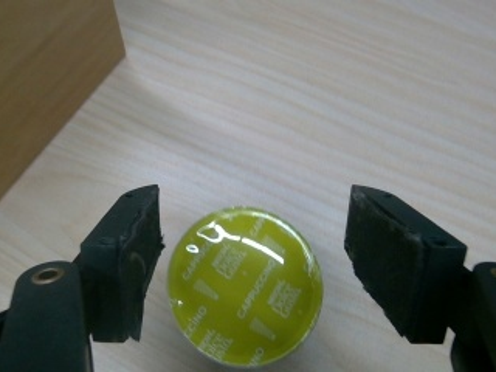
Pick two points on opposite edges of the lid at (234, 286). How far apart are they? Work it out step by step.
Real size ≈ 5.1 cm
Edge pixels: (169, 286), (321, 286)
Apparent size = 321 - 169 = 152 px
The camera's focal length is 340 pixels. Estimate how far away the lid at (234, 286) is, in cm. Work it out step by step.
Distance from the camera = focal length * real size / apparent size = 340 * 5.1 / 152 = 11.4 cm
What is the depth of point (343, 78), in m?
0.205
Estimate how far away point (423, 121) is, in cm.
19.2
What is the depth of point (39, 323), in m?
0.052
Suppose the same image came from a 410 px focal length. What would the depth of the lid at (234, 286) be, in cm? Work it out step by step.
Distance from the camera = focal length * real size / apparent size = 410 * 5.1 / 152 = 13.8 cm
